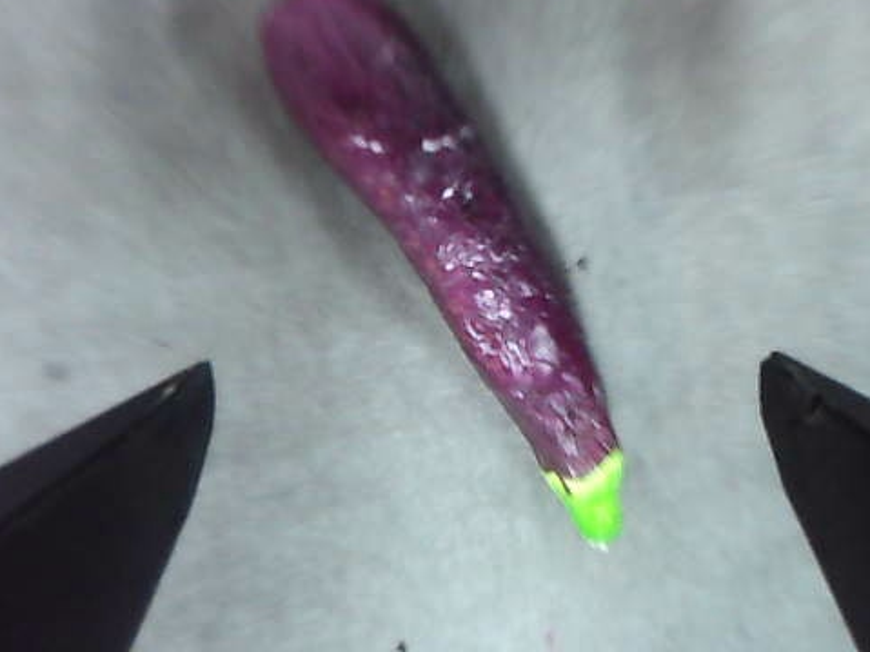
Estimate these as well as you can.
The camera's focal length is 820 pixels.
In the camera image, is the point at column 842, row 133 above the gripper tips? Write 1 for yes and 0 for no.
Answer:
1.
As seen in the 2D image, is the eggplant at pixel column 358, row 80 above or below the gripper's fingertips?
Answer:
The eggplant at pixel column 358, row 80 appears above the gripper's fingertips in the 2D image.
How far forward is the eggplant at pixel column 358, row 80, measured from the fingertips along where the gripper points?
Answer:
3.1 inches or so.
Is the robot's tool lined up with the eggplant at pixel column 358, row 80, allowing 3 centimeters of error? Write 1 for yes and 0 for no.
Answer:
0
